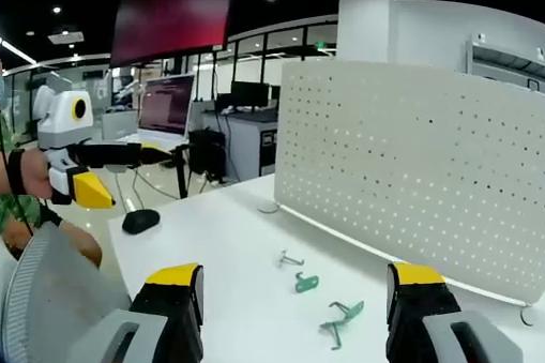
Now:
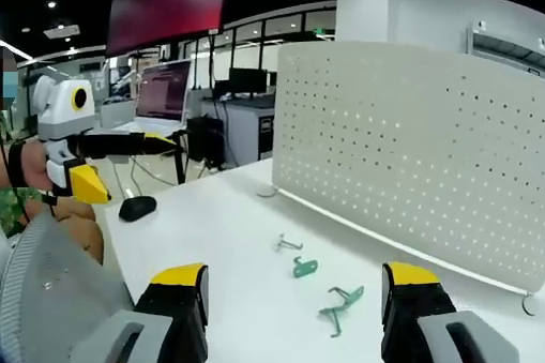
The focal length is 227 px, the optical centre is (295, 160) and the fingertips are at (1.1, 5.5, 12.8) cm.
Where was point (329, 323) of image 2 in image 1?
[330, 336]
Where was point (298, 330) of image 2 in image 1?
[298, 343]
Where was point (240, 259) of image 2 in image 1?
[242, 274]
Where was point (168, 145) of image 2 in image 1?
[166, 155]
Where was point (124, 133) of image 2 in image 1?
[123, 143]
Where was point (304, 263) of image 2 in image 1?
[306, 279]
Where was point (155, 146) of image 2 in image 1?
[153, 156]
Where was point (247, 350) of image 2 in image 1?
[249, 362]
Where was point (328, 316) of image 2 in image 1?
[328, 330]
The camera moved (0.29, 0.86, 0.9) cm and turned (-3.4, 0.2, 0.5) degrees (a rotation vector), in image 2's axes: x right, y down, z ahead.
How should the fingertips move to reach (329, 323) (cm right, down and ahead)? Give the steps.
Same point in image 1: (330, 336)
Lens distortion: too large to triangulate
Depth ≈ 24.3 cm
Right of the camera ≈ 4.6 cm
Down from the camera ≈ 21.6 cm
Offset = (right, down, depth) - fingertips = (4.6, 21.6, 24.3) - (1.1, 5.5, 12.8) = (3.5, 16.1, 11.5) cm
If I closed now, would that point be between the fingertips? no
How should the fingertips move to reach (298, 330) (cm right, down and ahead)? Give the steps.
Same point in image 1: (298, 343)
Lens distortion: too large to triangulate
Depth ≈ 23.2 cm
Right of the camera ≈ 0.4 cm
Down from the camera ≈ 21.8 cm
Offset = (right, down, depth) - fingertips = (0.4, 21.8, 23.2) - (1.1, 5.5, 12.8) = (-0.7, 16.3, 10.4) cm
If I closed now, would that point be between the fingertips? no
